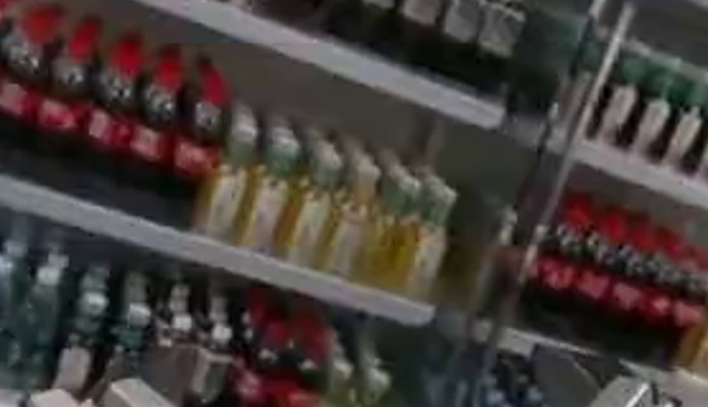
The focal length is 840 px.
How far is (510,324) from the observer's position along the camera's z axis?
1508 mm

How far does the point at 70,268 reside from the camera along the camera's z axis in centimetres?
140.1

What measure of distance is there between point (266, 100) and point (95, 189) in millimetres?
453

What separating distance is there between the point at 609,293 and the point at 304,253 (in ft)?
1.907

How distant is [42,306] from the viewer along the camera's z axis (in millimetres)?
1302

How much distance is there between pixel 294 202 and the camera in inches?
54.53

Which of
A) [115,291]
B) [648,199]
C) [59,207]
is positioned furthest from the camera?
[648,199]

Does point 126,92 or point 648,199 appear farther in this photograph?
point 648,199

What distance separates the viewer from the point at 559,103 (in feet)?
4.295

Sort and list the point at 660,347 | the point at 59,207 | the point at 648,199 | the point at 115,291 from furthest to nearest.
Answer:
the point at 648,199 → the point at 660,347 → the point at 115,291 → the point at 59,207

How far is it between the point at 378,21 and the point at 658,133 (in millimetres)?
577

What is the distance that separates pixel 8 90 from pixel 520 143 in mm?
800

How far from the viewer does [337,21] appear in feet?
4.509

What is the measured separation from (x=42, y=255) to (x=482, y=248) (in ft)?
2.384

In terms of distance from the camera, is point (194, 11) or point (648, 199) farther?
point (648, 199)

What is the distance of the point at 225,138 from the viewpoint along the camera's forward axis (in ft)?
4.421

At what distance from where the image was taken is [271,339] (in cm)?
141.2

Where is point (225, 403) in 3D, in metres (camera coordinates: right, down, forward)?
(-0.217, 0.332, 1.417)

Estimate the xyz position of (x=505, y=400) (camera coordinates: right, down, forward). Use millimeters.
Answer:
(281, 367, 1607)

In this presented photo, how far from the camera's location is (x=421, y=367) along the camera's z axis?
1474 millimetres

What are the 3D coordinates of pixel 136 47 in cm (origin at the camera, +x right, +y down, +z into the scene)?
(-36.0, -25.9, 135.9)

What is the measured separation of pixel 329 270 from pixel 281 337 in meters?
0.139

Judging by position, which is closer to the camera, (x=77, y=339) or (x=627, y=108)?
(x=77, y=339)
